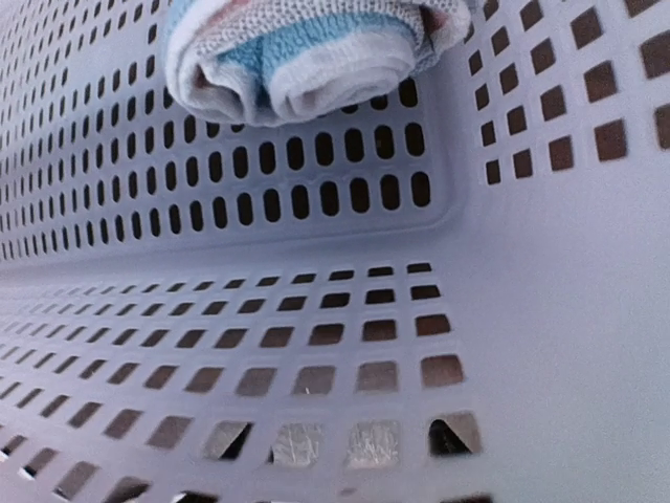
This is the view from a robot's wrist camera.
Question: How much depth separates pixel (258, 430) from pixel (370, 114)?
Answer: Pixel (370, 114) is farther from the camera than pixel (258, 430) by 72 millimetres.

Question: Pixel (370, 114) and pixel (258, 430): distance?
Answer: The distance of pixel (370, 114) from pixel (258, 430) is about 135 millimetres.

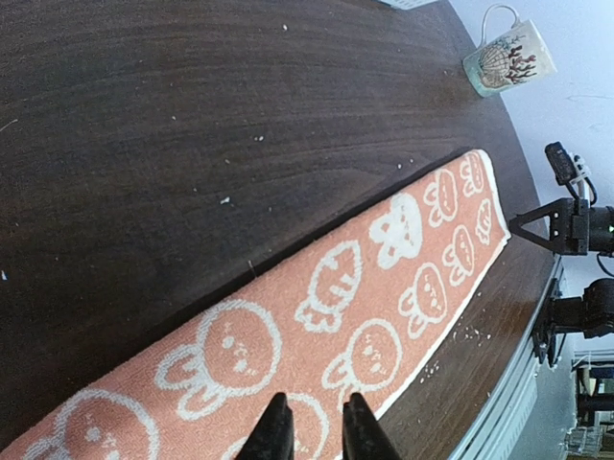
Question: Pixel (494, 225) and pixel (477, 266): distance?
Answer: The distance of pixel (494, 225) from pixel (477, 266) is about 79 millimetres.

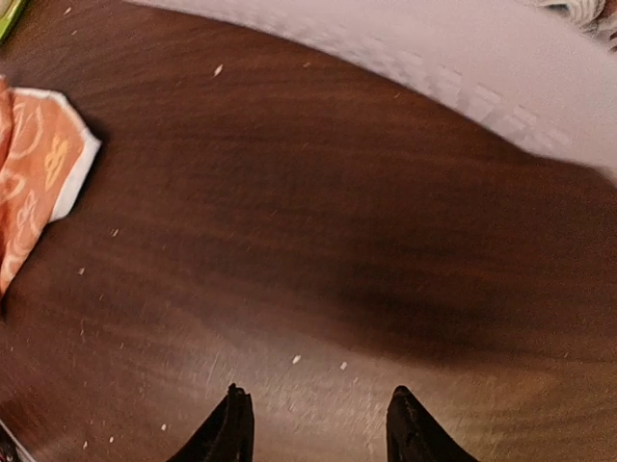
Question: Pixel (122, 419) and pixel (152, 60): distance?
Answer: The distance of pixel (122, 419) from pixel (152, 60) is about 242 millimetres.

